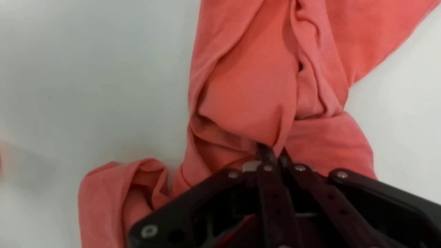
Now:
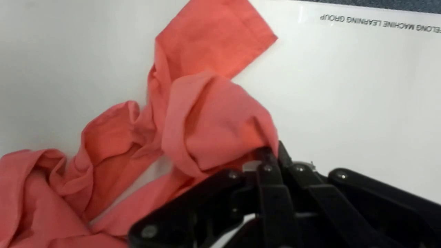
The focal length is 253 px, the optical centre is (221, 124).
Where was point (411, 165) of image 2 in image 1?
out of view
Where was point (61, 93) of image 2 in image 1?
[149, 75]
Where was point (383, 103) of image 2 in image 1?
out of view
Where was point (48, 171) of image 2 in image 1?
[147, 191]
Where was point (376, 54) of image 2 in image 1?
out of view
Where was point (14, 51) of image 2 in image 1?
[77, 20]
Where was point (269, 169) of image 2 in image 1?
on the gripper
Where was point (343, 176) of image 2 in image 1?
on the gripper
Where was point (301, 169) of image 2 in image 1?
on the gripper
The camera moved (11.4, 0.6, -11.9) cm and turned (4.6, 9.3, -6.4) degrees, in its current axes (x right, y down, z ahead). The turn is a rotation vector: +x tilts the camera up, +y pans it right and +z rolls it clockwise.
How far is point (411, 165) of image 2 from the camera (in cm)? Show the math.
Match in image 1: out of view, so can't triangulate
Estimated depth: about 32.5 cm
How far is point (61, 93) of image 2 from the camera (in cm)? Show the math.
Match in image 1: (149, 75)
Lens distortion: small
With the camera's turn undone = (149, 75) rotated by (-4.6, -9.3, 6.4) degrees = (109, 83)
Parallax in x = 109 - 61 = 48 px
Pixels from centre = 109 - 221 = -112 px
Depth = (focal length * move right - pixels from centre * move ahead) / parallax = (253 * 11.4 - (-112) * (-11.9)) / 48 = (2884.2 - 1332.8) / 48 = 1551.4 / 48 = 32.3 cm
